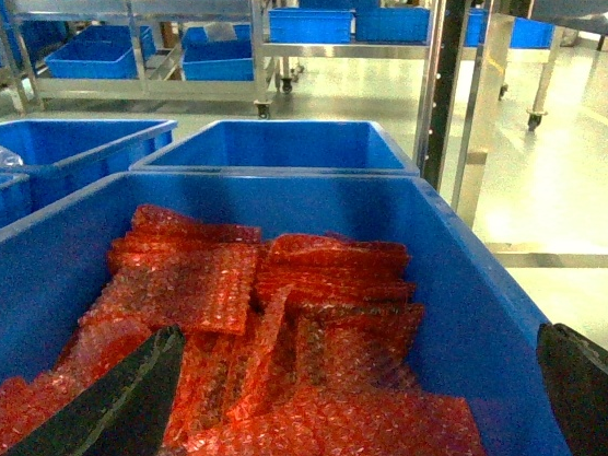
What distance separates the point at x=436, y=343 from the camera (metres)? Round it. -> Looks like 0.34 m.
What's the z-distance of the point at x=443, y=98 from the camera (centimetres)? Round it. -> Depth: 73 cm.
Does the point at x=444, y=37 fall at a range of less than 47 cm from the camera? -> No
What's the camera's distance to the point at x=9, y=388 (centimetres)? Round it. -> 29 cm from the camera.
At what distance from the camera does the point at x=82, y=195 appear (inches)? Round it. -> Roughly 16 in.
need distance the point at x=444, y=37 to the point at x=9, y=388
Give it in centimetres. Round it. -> Close to 70 cm.
